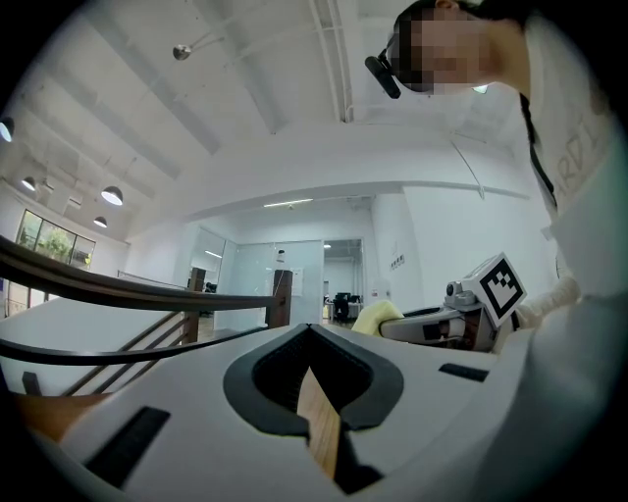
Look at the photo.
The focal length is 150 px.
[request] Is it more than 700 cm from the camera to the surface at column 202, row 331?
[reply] no
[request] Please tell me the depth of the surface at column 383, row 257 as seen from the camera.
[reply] 259.3 cm
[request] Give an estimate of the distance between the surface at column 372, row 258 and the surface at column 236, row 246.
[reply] 382.5 cm
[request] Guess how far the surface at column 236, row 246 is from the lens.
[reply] 423.2 cm
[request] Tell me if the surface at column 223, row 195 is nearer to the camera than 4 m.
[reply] yes
